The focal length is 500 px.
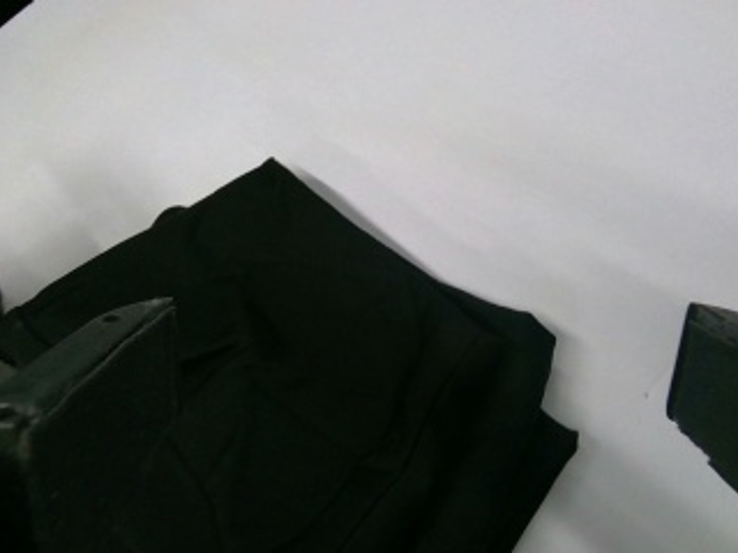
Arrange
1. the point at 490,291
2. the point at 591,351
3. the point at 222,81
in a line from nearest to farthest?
the point at 591,351
the point at 490,291
the point at 222,81

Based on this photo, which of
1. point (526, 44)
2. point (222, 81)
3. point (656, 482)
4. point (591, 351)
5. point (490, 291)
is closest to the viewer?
point (656, 482)

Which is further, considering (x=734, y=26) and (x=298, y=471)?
(x=734, y=26)

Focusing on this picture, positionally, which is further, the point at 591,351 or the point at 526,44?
the point at 526,44

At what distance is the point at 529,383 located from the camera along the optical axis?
0.518 feet

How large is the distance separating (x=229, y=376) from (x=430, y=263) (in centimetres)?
8.9

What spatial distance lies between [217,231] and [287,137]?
0.074 metres

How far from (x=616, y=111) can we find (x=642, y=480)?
5.58 inches

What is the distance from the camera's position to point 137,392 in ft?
0.235

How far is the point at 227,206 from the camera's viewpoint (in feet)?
0.738

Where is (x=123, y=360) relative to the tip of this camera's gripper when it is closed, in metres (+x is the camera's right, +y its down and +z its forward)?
(-0.043, 0.005, -0.045)

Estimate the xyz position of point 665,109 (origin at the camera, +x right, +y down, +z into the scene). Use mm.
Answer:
(117, -66, 195)

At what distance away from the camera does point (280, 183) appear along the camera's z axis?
22.8cm

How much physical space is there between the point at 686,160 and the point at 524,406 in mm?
111

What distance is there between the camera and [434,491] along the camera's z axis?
152 mm

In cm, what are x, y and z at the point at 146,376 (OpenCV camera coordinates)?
(-3.3, 1.5, 7.4)

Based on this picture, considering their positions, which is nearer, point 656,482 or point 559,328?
point 656,482

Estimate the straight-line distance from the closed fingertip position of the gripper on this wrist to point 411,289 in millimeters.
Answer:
75

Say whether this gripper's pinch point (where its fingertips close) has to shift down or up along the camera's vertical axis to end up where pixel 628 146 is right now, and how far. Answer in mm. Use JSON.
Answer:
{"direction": "up", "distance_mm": 57}

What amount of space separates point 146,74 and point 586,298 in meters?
0.319

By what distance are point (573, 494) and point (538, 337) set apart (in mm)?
47

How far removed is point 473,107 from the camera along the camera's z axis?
230mm

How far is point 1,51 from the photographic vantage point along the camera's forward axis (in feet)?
1.467

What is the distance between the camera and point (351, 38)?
0.286 metres

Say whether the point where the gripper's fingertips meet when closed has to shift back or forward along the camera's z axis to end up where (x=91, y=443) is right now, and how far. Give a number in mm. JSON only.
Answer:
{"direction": "back", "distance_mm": 51}

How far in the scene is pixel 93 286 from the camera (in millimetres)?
214

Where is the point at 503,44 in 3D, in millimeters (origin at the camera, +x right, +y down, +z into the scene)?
(66, -113, 242)
